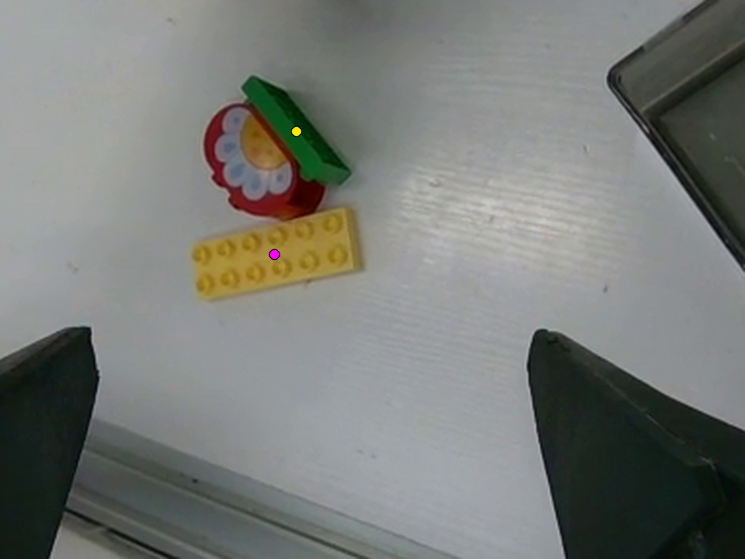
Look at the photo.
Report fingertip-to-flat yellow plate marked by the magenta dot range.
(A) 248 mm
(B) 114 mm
A
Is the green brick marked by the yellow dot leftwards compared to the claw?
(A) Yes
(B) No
A
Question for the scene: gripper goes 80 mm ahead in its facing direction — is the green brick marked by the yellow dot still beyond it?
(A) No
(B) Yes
B
